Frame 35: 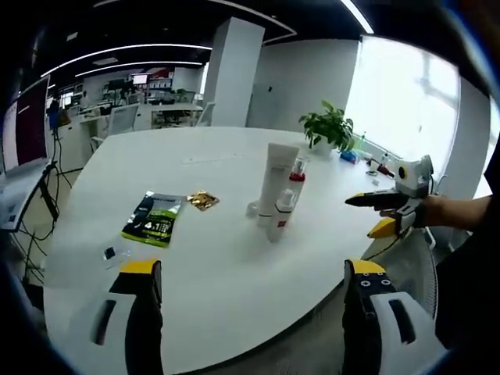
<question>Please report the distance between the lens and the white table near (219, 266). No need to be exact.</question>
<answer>0.3 metres</answer>
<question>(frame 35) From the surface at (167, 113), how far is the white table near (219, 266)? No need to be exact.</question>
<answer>3.8 metres</answer>
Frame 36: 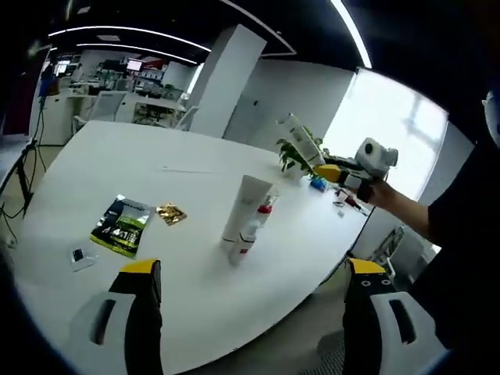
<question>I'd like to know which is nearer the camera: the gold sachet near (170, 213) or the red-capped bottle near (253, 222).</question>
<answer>the red-capped bottle</answer>
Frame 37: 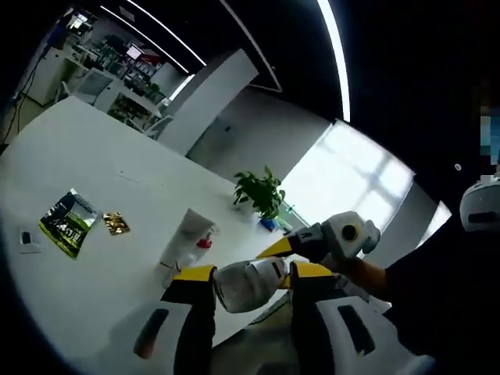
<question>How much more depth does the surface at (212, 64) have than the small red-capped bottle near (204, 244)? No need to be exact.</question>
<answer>2.2 metres</answer>
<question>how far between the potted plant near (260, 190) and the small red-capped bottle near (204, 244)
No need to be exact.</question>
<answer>0.8 metres</answer>
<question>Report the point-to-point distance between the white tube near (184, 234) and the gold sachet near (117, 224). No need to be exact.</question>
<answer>0.2 metres</answer>
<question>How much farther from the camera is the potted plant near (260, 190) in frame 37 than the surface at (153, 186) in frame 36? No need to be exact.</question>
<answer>0.6 metres</answer>
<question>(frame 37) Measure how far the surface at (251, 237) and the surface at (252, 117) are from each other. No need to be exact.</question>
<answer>3.0 metres</answer>
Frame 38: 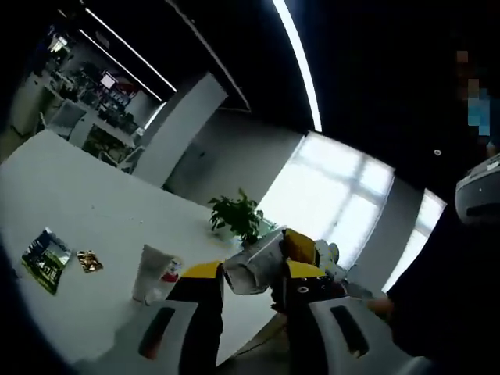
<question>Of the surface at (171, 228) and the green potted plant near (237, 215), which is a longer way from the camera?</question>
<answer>the green potted plant near (237, 215)</answer>
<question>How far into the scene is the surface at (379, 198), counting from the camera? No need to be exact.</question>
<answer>2.0 metres</answer>
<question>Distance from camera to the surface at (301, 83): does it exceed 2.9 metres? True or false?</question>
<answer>false</answer>
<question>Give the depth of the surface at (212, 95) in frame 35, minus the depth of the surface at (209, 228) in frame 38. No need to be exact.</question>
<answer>1.4 metres</answer>
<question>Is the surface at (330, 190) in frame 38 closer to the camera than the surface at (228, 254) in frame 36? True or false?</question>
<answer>false</answer>
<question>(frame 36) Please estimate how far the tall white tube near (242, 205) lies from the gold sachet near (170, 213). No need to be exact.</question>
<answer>0.2 metres</answer>
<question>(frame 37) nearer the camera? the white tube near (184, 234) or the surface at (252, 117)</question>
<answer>the white tube near (184, 234)</answer>
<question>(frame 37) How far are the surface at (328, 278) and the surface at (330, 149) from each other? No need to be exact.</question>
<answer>2.8 metres</answer>
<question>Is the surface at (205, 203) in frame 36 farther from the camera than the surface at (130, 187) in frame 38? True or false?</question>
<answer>false</answer>
